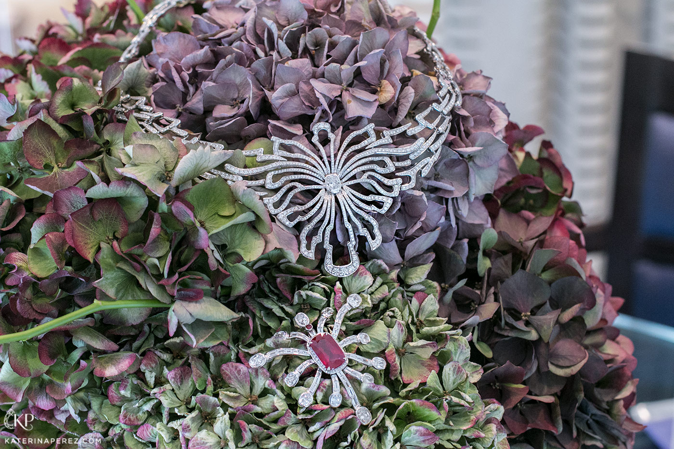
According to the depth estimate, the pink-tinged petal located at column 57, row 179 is 359 mm from the camera.
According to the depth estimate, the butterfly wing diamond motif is 374 mm from the camera.
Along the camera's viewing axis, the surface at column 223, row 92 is 382 mm out.
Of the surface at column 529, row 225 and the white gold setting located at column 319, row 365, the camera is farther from the surface at column 529, row 225.
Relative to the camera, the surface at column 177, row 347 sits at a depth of 364 mm.
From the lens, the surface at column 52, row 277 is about 346 mm away.
